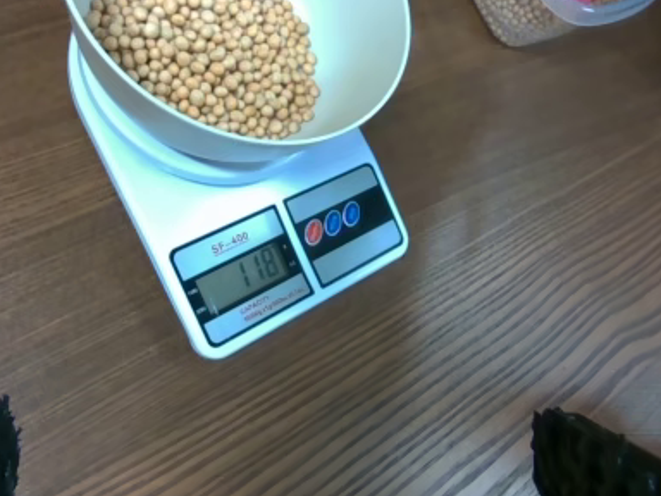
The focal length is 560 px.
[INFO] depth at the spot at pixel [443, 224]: 39 cm
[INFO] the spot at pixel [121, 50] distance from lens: 26 cm
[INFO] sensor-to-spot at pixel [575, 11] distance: 40 cm
